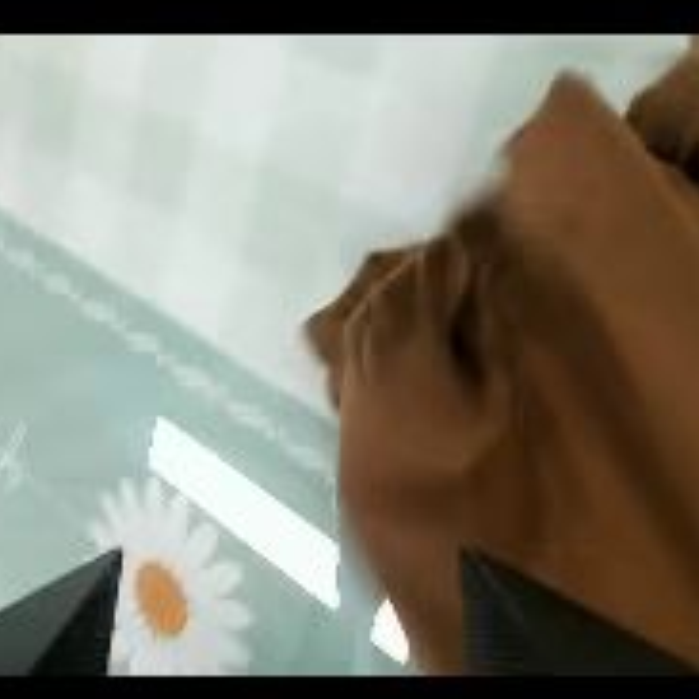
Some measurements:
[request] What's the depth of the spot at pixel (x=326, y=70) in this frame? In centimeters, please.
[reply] 31.5
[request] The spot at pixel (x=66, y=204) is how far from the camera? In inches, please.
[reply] 16.4
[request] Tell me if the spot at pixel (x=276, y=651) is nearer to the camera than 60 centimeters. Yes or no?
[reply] Yes
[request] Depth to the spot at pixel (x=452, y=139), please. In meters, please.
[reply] 0.287
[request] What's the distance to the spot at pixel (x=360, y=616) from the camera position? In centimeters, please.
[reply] 33.0
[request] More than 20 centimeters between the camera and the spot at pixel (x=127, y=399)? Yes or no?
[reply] Yes
